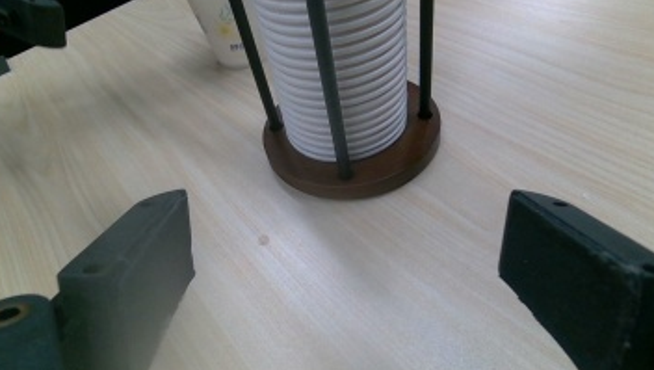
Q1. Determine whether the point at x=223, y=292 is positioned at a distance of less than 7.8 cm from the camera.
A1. No.

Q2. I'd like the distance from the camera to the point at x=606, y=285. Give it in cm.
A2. 6.6 cm from the camera.

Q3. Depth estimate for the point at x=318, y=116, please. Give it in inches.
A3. Somewhere near 7.9 in.

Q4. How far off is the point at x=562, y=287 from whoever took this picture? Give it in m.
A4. Somewhere near 0.075 m.

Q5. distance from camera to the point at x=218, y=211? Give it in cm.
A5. About 22.9 cm from the camera.

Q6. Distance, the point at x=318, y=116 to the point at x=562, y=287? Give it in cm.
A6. About 14.5 cm apart.

